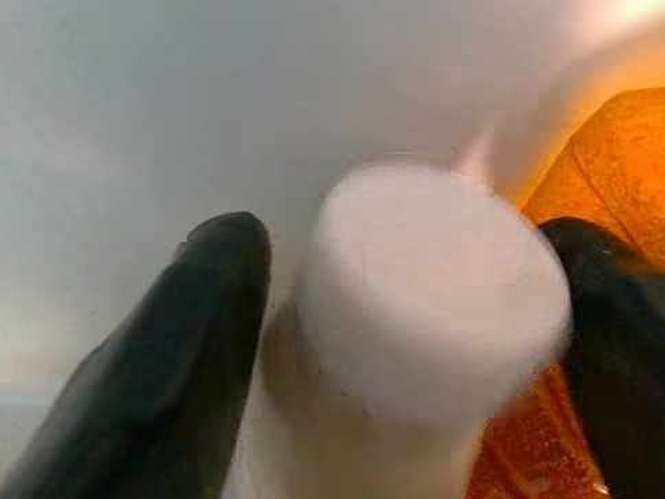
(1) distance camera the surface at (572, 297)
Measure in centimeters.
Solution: 8 cm
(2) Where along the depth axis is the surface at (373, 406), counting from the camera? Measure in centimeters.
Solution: 7 cm
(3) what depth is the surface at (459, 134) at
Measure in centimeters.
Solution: 12 cm
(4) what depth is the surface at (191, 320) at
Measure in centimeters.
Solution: 7 cm
